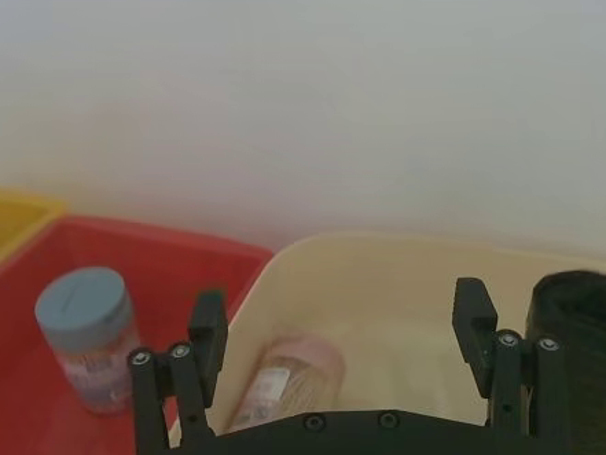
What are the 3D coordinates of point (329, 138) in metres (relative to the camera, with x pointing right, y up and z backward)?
(0.016, 0.056, -0.334)

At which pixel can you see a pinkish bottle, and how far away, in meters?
(282, 375), 0.323 meters

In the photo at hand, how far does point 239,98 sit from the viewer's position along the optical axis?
34.0 cm

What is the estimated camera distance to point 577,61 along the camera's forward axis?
0.869 ft

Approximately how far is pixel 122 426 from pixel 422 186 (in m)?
0.236

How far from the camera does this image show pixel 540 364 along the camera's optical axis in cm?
14.1

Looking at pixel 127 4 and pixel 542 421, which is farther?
pixel 127 4

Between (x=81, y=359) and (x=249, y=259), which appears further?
(x=249, y=259)

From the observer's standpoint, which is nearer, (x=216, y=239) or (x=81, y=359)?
(x=81, y=359)

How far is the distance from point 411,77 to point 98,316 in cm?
21.7

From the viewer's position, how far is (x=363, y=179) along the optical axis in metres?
0.344

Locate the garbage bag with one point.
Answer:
(603, 375)

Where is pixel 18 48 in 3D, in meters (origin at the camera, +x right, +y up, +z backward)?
(-0.206, 0.129, -0.387)

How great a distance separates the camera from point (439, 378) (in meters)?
0.351

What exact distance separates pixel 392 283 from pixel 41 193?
315mm

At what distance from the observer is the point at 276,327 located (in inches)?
13.85

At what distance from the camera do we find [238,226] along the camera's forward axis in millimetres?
411

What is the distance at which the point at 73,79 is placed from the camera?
384 mm

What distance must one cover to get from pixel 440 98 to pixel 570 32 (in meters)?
0.073
